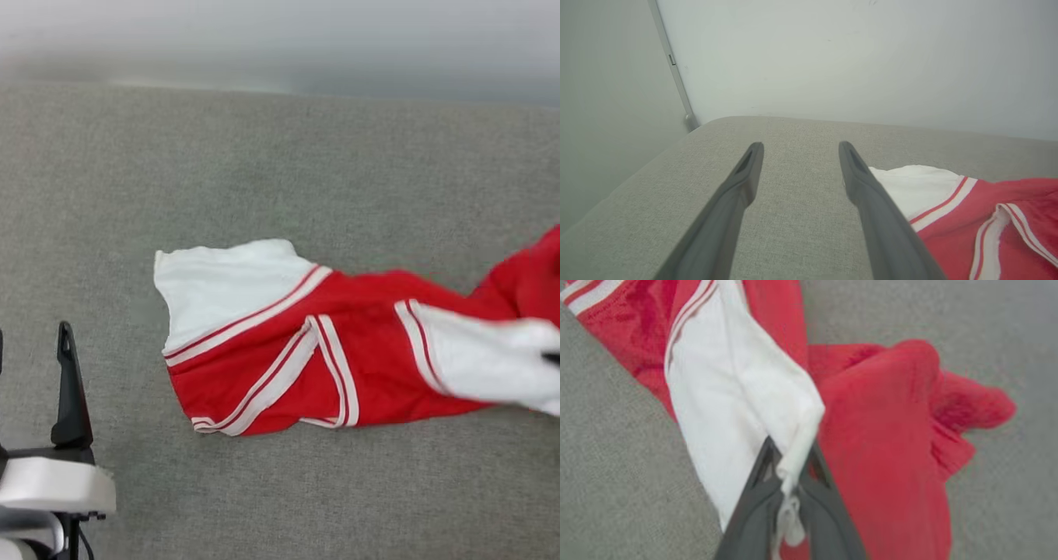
pixel <945, 355> vs pixel <563, 383> farther	pixel <945, 355>
pixel <1017, 295> / pixel <1011, 433> distance	5 in
depth at pixel <610, 363>	7 in
distance from camera to pixel <1011, 433>	9 in
depth reading for pixel <1018, 308>	10 in
farther one between pixel <1013, 534> and pixel <1017, 295>	pixel <1017, 295>
